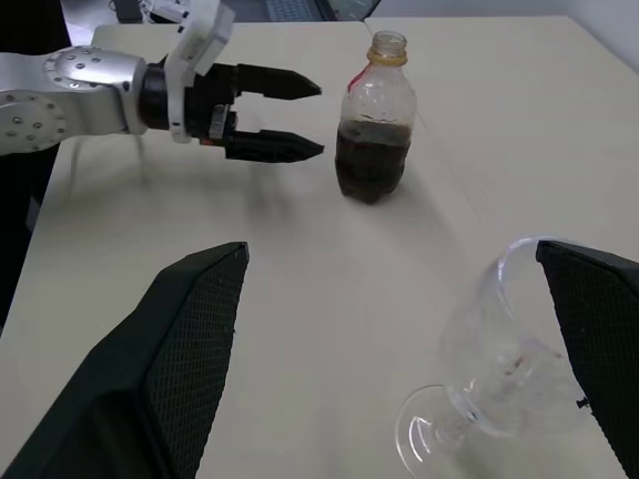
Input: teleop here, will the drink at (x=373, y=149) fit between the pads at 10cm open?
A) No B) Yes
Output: B
